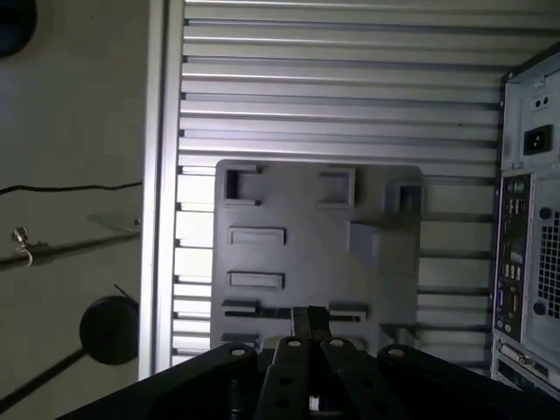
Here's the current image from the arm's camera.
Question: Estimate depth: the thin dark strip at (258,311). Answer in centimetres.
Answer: 36 centimetres.

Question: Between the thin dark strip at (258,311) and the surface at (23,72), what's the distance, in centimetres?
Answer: 135 centimetres.

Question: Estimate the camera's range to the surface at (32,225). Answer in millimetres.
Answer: 1208 millimetres.

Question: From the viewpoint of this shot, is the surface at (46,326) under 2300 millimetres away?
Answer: Yes.

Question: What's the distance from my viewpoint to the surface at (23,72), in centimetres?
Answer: 120 centimetres.

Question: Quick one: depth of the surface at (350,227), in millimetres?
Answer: 356 millimetres.

